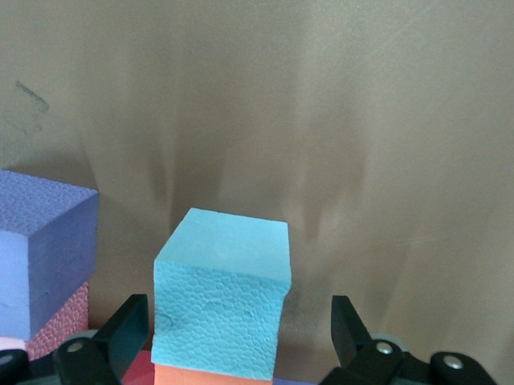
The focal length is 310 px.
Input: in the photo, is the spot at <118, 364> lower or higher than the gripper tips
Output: Lower.
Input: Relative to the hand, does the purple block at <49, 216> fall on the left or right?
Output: Left.
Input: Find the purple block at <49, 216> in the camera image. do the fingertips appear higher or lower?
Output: Lower.
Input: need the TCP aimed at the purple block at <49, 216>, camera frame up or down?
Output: Up.
